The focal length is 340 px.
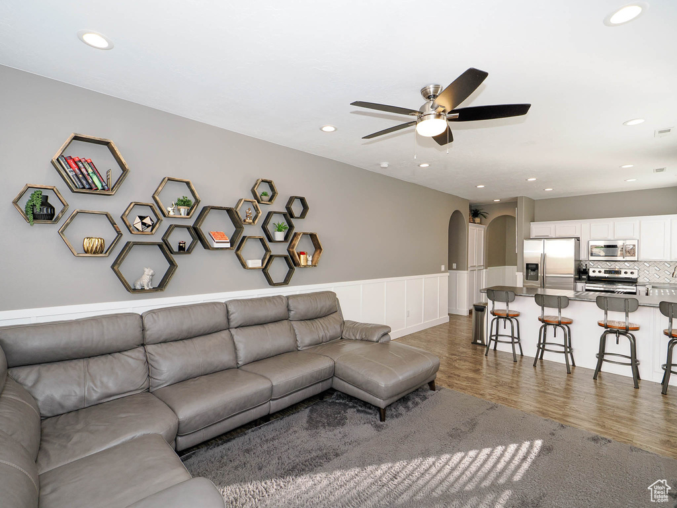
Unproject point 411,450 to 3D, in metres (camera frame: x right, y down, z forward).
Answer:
(0.55, 1.48, 2.56)

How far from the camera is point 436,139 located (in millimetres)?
2805

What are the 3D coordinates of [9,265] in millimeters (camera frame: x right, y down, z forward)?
(-2391, 84, 2463)

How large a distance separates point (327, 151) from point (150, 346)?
3.01 metres

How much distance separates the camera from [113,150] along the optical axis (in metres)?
2.83

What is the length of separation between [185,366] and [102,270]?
3.58 feet

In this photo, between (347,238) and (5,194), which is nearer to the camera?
(5,194)

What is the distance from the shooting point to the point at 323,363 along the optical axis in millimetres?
3221

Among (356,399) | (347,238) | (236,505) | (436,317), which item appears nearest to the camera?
(236,505)

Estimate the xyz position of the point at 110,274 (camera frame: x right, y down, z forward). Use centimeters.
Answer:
(-196, 17, 291)

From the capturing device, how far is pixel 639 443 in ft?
8.59

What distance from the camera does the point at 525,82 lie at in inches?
101

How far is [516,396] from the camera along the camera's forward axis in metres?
3.49

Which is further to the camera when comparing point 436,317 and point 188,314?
point 436,317

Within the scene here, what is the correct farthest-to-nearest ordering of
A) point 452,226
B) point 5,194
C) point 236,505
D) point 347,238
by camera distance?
point 452,226, point 347,238, point 5,194, point 236,505

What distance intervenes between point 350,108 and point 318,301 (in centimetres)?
214

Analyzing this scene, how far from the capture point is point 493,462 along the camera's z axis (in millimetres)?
2414

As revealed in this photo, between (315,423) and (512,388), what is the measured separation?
2.23m

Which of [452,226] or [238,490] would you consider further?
[452,226]

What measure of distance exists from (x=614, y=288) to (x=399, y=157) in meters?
5.12

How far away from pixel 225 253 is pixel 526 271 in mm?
6566

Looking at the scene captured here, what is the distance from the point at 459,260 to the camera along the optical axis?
802 cm

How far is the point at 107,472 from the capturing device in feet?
5.23
